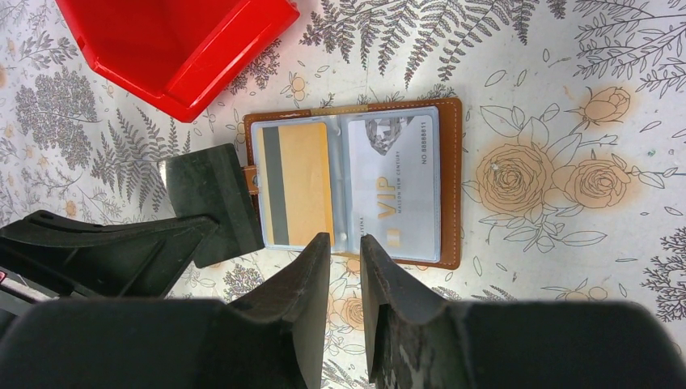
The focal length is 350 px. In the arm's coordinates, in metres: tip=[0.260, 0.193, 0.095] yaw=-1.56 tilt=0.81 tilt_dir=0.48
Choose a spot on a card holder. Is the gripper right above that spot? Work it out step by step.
Card holder: at (449, 105)
Going straight down, the gripper lands at: (399, 208)
Gap right in the picture ≈ 0.027 m
Gap up in the picture ≈ 0.062 m
Picture right, in the arm's axes = (cos(yaw), sin(yaw)) = (cos(-1.56), sin(-1.56)) = (0.011, -1.000)
Picture up, in the arm's axes = (-sin(yaw), cos(yaw)) = (1.000, 0.011)
Move = gap right · picture right + gap up · picture up = 0.027 · (0.011, -1.000) + 0.062 · (1.000, 0.011) = (0.062, -0.026) m
New position = tip + move = (0.260, 0.193) + (0.062, -0.026) = (0.322, 0.167) m
Distance to move = √(0.062² + (-0.026)²) = 0.067 m
Lined up (within 0.02 m)? 0.067 ≥ 0.02, so no
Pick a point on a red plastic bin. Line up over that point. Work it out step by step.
Red plastic bin: at (170, 48)
Going straight down, the gripper lands at: (399, 208)
Gap right in the picture ≈ -0.183 m
Gap up in the picture ≈ 0.113 m
Picture right, in the arm's axes = (cos(yaw), sin(yaw)) = (cos(-1.56), sin(-1.56)) = (0.011, -1.000)
Picture up, in the arm's axes = (-sin(yaw), cos(yaw)) = (1.000, 0.011)
Move = gap right · picture right + gap up · picture up = -0.183 · (0.011, -1.000) + 0.113 · (1.000, 0.011) = (0.111, 0.184) m
New position = tip + move = (0.260, 0.193) + (0.111, 0.184) = (0.371, 0.377) m
Distance to move = √(0.111² + 0.184²) = 0.215 m
Lined up before moving (within 0.02 m)? 0.215 ≥ 0.02, so no
